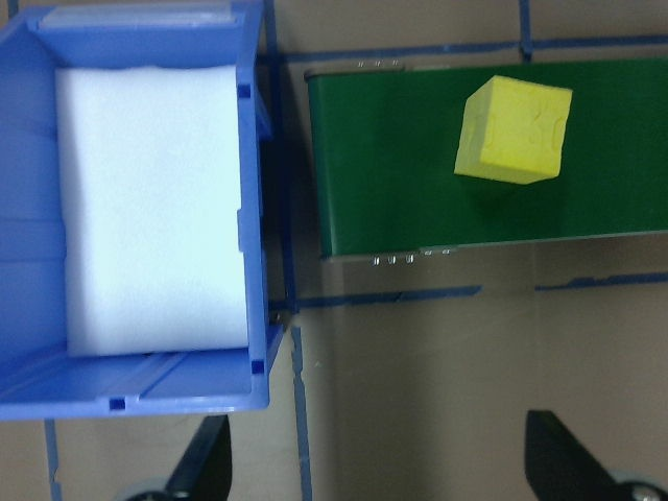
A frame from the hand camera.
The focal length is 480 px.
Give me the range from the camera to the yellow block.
351 millimeters
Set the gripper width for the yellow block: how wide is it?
78 millimeters
